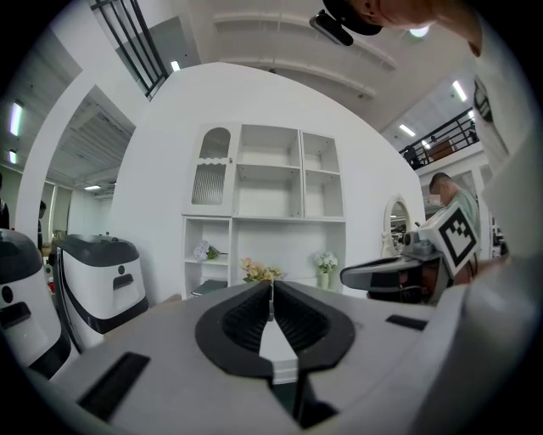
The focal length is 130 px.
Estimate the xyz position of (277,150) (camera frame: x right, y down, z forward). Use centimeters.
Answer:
(5.0, -57.4, 102.0)

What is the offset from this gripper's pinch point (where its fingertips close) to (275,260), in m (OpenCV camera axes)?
(0.023, 0.264, 0.813)

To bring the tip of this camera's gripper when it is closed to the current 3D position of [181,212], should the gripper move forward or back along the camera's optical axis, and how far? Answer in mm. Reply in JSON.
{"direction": "forward", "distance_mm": 528}

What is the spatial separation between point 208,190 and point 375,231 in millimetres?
1505

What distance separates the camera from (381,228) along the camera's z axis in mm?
1103

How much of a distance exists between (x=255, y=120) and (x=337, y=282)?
152.0 centimetres

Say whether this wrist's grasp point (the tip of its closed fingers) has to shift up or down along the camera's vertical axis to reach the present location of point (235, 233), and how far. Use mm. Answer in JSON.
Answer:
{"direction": "down", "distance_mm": 45}

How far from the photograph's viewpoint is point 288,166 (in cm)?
75.4

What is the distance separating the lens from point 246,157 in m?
0.984

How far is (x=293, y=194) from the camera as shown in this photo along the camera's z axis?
897 mm

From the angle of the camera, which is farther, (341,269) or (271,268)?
(341,269)

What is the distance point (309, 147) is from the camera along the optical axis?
38.12 inches

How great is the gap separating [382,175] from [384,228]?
0.632 metres

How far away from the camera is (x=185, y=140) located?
932 millimetres

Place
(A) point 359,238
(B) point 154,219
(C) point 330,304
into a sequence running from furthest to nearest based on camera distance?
(A) point 359,238
(B) point 154,219
(C) point 330,304

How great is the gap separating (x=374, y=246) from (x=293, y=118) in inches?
60.31

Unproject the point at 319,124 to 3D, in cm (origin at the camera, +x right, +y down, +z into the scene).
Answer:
(51.2, -99.1, 113.2)

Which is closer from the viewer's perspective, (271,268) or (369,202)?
(271,268)

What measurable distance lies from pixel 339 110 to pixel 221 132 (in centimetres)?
154.3

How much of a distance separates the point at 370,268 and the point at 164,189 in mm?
1295

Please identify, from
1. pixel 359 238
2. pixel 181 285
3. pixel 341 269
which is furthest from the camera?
pixel 359 238

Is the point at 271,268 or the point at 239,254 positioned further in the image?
the point at 239,254

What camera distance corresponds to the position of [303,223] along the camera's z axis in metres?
0.981

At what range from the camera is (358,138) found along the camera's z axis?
120.0 centimetres

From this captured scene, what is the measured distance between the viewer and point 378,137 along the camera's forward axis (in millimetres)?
1283

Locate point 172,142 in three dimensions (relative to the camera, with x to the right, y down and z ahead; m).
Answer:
(-0.919, -0.706, 0.917)

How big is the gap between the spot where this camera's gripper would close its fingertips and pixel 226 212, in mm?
616
